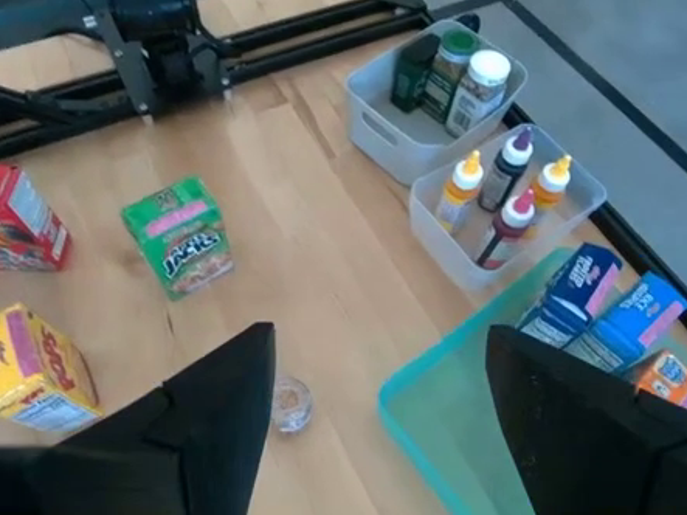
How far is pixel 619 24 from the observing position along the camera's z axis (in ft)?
7.131

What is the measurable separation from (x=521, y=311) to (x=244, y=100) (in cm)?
43.1

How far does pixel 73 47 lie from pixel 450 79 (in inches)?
20.13

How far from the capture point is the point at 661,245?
1610 mm

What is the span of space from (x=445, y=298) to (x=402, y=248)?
7.3cm

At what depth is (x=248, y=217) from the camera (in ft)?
1.865

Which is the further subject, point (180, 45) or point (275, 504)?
point (180, 45)

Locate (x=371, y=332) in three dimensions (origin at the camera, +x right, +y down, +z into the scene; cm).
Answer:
(2.8, 7.6, 51.0)

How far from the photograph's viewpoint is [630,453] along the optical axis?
2.46 inches

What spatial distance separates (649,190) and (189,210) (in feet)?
5.774

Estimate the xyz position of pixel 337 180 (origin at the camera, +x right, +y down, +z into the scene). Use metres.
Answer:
(-0.008, -0.092, 0.603)

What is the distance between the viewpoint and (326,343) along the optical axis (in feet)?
1.646

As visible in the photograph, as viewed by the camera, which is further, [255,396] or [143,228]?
[143,228]

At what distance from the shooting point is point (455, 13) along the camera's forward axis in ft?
7.013

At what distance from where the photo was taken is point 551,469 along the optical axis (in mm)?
81

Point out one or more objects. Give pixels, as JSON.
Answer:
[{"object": "small clear jar", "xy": [292, 404]}]

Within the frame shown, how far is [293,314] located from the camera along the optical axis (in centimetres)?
51.5

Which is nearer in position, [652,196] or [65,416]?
[65,416]
